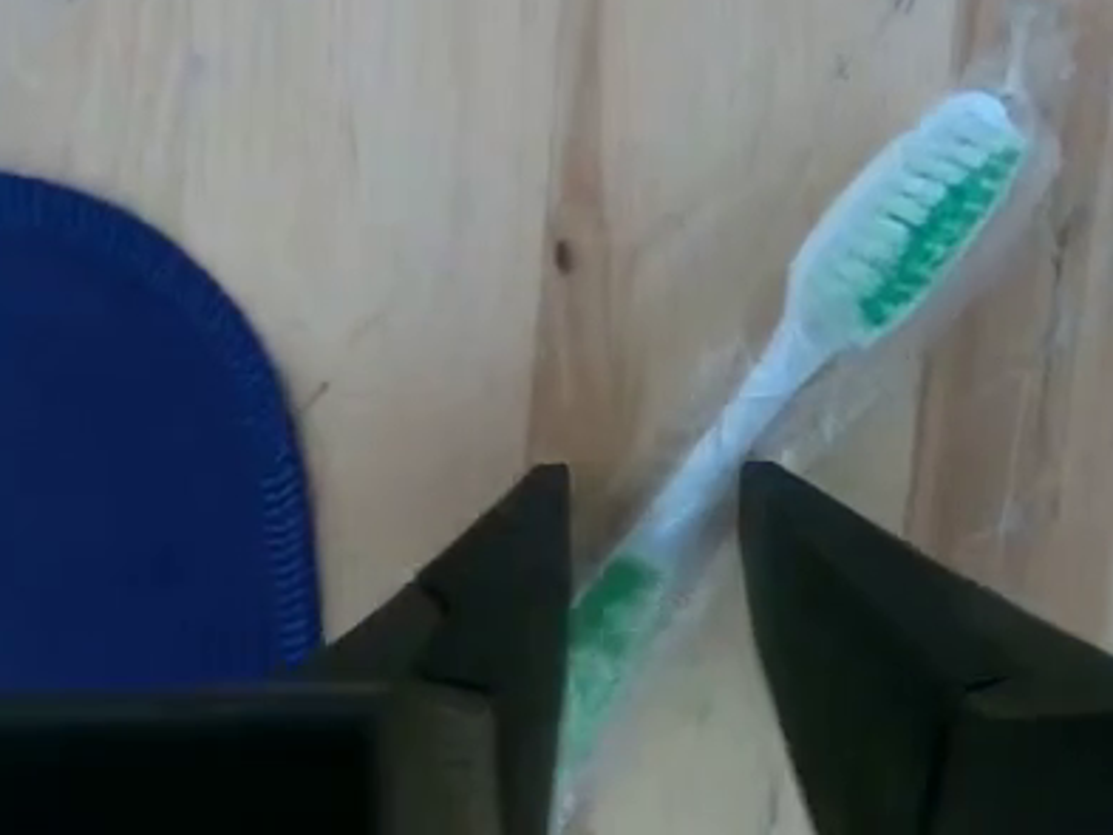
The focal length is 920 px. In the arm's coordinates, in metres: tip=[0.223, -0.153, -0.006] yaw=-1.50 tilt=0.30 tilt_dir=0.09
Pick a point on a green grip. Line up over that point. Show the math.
Green grip: at (610, 621)
Spot straight below the gripper: (650, 493)
Error right in the image ≈ -0.005 m
Error up in the image ≈ -0.016 m
Image right, in the arm's axes = (cos(yaw), sin(yaw)) = (cos(-1.50), sin(-1.50)) = (0.071, -0.997)
Image up, in the arm's axes = (-sin(yaw), cos(yaw)) = (0.997, 0.071)
Move = error right × image right + error up × image up = -0.005 × (0.071, -0.997) + (-0.016) × (0.997, 0.071) = (-0.016, 0.004) m
New position = tip + move = (0.223, -0.153) + (-0.016, 0.004) = (0.207, -0.149) m
Distance to move = √((-0.016)² + 0.004²) = 0.016 m
Lined up already (within 0.02 m)? 0.016 < 0.02, so yes
